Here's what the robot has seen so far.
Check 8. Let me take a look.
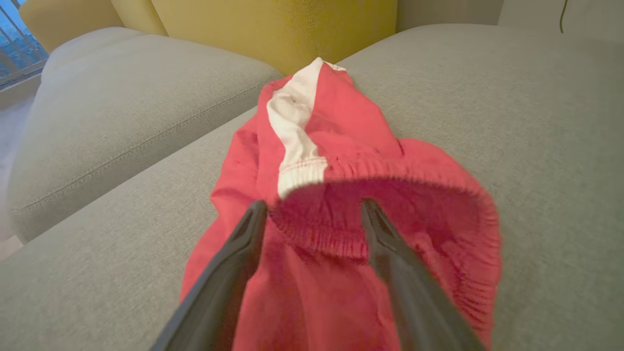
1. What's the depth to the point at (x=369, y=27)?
49.8 centimetres
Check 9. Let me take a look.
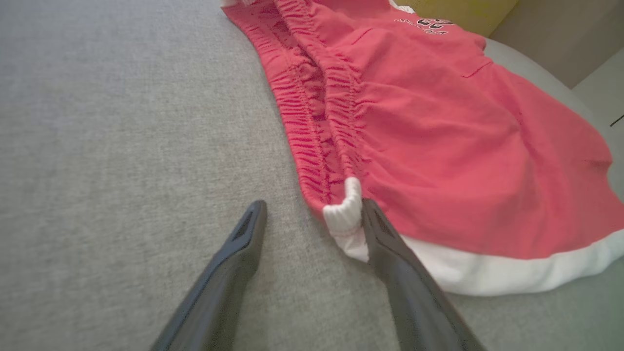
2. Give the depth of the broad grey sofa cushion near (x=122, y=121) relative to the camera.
11.8 centimetres
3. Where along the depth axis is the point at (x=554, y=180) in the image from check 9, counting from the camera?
14.2 centimetres
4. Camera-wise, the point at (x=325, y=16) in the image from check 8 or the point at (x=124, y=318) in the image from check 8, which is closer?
the point at (x=124, y=318) in the image from check 8
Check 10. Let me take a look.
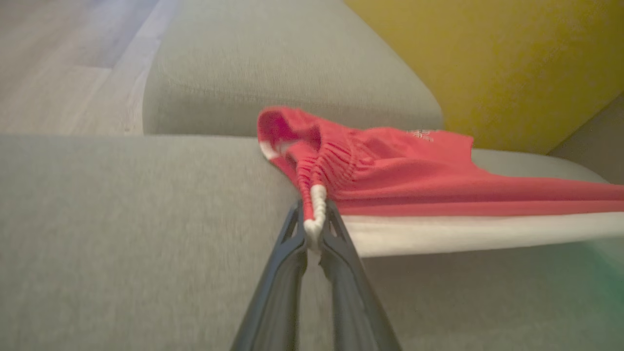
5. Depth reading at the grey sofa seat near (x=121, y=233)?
13.9 centimetres
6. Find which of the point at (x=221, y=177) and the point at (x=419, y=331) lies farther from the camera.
the point at (x=221, y=177)
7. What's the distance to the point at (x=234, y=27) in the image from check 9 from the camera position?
18.5 centimetres
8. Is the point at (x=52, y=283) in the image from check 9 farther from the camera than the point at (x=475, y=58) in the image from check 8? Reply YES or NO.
NO
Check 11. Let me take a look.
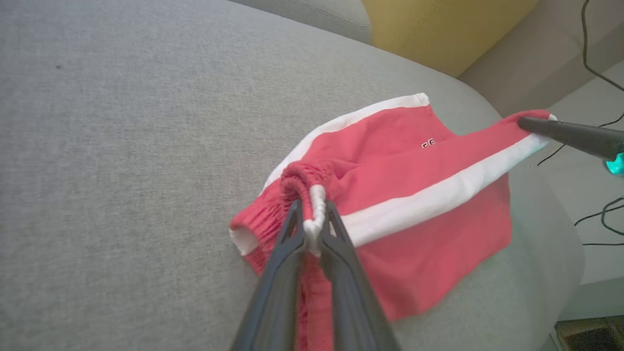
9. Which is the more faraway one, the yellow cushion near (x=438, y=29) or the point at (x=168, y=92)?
the yellow cushion near (x=438, y=29)
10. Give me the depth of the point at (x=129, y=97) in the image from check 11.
15.9 centimetres
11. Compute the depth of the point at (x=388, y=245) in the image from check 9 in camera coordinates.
7.9 centimetres
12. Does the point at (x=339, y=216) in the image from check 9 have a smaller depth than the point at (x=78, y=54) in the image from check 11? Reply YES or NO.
YES
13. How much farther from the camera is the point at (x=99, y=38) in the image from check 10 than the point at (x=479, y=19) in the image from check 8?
41.8 centimetres
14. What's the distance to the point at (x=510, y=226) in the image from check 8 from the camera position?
14.5 centimetres
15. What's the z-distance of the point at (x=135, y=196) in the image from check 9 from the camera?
10.0 centimetres
